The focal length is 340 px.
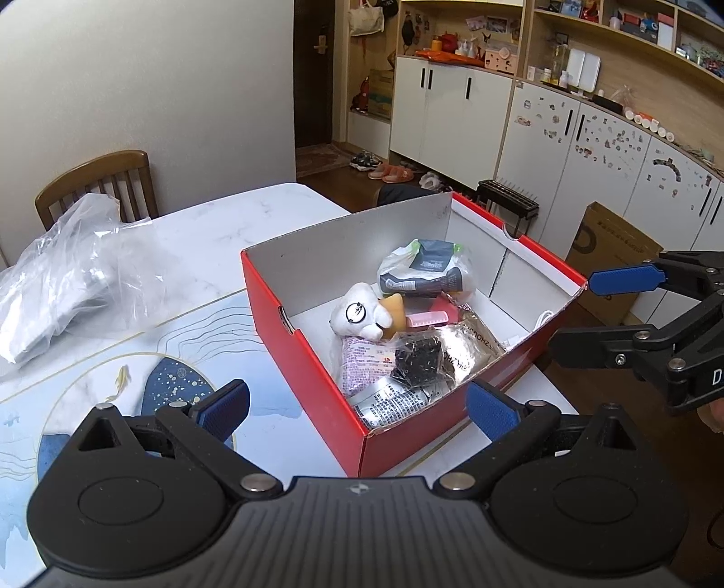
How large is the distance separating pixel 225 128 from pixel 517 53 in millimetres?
1606

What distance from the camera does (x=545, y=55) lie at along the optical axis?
1.359 metres

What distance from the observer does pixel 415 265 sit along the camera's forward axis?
379 millimetres

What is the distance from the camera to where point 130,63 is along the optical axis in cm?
70.0

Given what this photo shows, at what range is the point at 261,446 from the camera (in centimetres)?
27.2

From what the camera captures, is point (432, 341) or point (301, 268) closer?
point (432, 341)

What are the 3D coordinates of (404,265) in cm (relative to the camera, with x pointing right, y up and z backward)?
(5.2, 4.1, -37.6)

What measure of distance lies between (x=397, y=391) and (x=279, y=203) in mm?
445

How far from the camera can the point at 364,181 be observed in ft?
8.208

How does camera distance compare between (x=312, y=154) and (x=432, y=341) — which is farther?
(x=312, y=154)

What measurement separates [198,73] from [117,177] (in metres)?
0.457

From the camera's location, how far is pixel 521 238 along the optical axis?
0.345 metres

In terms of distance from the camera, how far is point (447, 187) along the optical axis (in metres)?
2.248

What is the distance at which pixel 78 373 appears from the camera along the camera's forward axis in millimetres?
298

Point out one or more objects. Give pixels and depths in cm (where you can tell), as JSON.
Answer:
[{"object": "crumpled clear plastic bag", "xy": [68, 281]}, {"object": "marble table", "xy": [217, 235], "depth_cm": 51.2}, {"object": "pink comb", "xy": [428, 319], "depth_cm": 35.6}, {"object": "bagged dark packet", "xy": [426, 269], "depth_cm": 37.2}, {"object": "white plush toy", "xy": [360, 312], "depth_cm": 30.6}, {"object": "blue patterned mat", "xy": [150, 380], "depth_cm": 30.9}]

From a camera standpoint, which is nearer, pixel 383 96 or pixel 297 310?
pixel 297 310

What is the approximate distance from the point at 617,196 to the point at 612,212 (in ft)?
0.298

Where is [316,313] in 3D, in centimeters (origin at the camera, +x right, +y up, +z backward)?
(-4.8, -1.4, -39.2)
